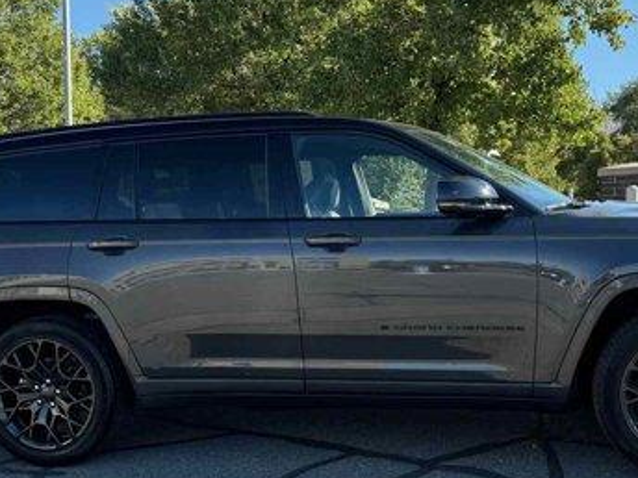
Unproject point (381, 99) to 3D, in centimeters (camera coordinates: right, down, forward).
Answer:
(77, -172, 1094)

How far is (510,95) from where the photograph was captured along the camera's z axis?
10978mm

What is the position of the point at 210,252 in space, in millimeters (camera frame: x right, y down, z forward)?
(-571, 76, 4715)

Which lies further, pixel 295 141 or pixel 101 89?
pixel 101 89

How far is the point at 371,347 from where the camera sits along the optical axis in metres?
4.51

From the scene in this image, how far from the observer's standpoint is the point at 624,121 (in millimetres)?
47847

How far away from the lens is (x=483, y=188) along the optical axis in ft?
14.0

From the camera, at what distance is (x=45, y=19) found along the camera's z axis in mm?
23400

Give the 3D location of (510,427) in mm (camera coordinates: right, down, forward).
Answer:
(1160, 1137, 5237)

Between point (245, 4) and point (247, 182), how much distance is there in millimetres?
16403

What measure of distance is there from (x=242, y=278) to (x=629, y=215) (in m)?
2.00

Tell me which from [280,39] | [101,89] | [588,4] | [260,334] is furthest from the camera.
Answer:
[101,89]

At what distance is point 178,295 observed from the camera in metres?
4.76

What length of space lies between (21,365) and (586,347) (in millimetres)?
3113

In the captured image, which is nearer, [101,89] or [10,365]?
[10,365]

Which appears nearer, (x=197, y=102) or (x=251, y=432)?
(x=251, y=432)

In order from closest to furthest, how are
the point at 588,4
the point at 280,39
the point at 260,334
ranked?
the point at 260,334 < the point at 588,4 < the point at 280,39

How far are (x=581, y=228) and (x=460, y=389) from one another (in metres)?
1.00

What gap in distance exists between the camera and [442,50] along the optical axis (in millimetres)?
10261

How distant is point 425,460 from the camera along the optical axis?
15.5 feet

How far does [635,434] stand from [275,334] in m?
1.89

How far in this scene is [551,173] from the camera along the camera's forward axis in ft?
94.8

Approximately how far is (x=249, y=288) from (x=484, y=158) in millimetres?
1567
